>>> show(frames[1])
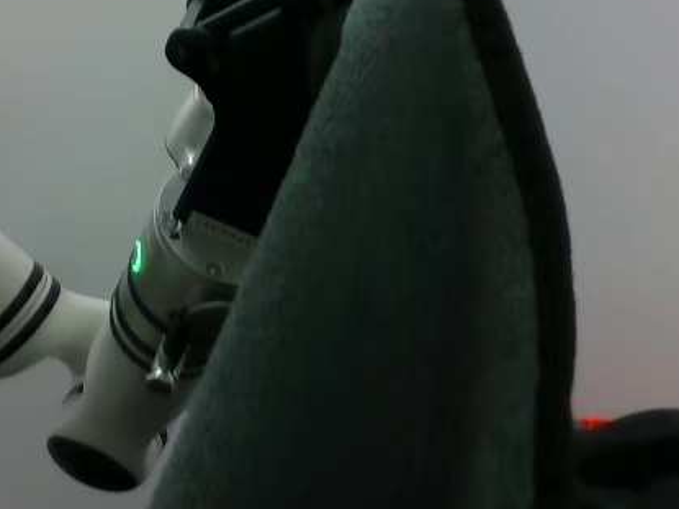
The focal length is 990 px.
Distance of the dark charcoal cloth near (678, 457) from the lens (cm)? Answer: 52.7
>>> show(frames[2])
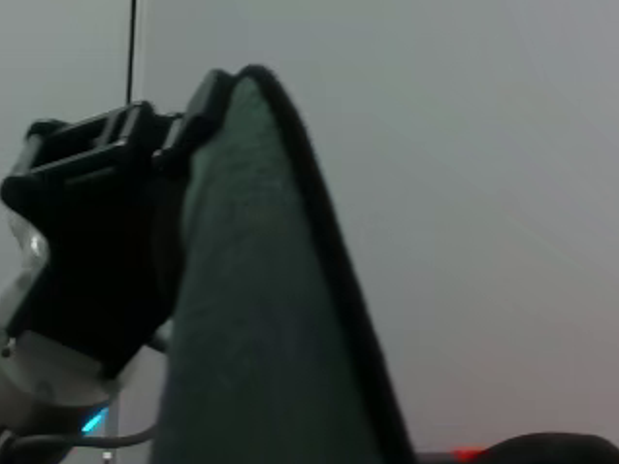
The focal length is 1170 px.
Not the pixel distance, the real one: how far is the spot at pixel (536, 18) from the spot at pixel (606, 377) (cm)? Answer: 26.0
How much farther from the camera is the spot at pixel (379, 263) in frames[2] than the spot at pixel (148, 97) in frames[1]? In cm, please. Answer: 12.3
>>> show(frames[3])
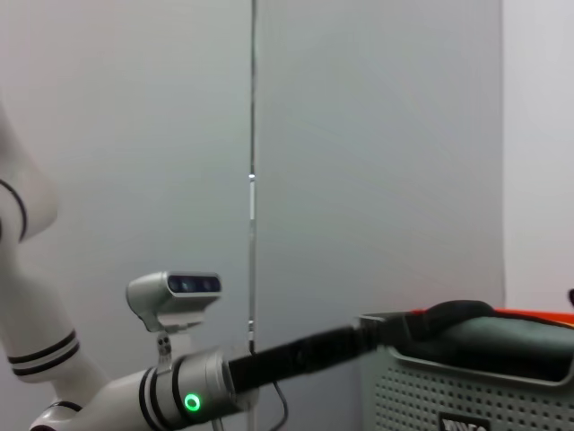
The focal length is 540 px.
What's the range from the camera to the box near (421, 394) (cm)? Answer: 53.7
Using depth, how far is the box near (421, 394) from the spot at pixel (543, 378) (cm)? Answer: 12.9
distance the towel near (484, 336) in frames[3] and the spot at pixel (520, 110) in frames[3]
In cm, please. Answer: 43.9
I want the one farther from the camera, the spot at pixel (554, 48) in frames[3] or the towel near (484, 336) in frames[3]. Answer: spot at pixel (554, 48) in frames[3]
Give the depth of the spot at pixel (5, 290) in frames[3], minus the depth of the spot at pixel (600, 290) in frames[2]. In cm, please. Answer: -43.9
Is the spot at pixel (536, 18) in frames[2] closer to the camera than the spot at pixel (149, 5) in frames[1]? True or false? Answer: False.
